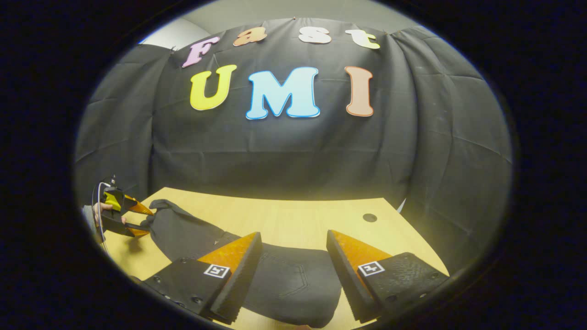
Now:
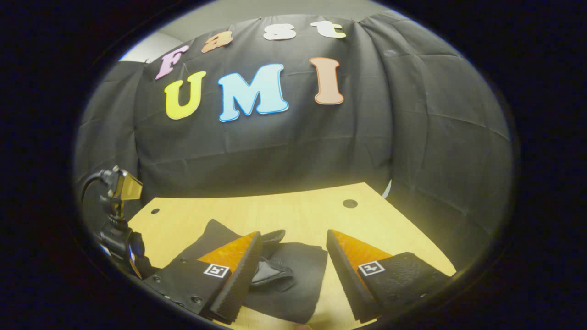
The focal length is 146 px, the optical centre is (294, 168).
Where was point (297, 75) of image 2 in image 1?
[331, 82]
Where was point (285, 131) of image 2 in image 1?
[312, 137]
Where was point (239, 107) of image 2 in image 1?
[268, 106]
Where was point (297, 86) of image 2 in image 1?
[330, 93]
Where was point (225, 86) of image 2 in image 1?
[256, 83]
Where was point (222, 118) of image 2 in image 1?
[248, 115]
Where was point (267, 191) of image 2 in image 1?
[284, 196]
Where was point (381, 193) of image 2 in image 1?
[396, 208]
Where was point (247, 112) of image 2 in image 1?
[277, 112]
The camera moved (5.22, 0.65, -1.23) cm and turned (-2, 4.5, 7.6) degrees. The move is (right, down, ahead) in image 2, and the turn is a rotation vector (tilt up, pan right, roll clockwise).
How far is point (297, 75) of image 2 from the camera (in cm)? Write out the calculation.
Same point in image 1: (331, 82)
Lens distortion: too large to triangulate
Depth by eye: about 57.5 cm
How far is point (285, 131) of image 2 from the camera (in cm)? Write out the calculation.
Same point in image 1: (312, 137)
Lens distortion: too large to triangulate
Depth by eye: about 65.0 cm
